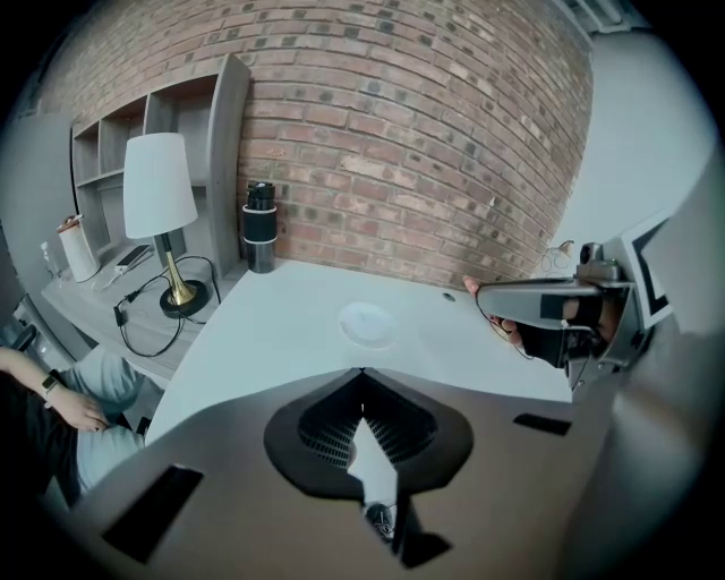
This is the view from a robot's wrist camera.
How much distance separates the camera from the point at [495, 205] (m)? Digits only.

0.507

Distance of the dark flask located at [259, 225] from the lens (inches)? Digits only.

15.2

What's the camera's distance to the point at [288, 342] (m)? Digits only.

0.321

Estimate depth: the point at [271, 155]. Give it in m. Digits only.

0.384

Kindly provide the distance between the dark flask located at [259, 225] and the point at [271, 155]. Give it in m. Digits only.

0.218

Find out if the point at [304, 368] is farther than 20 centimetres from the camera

Yes

